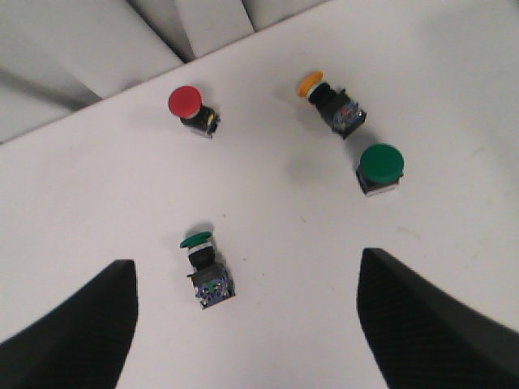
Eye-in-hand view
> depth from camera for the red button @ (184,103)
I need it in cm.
43.4 centimeters
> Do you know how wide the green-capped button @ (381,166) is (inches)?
1.5 inches
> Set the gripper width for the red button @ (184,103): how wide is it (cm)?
3.7 centimeters
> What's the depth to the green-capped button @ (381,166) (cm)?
36.8 centimeters
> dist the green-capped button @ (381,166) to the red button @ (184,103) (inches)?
8.6 inches
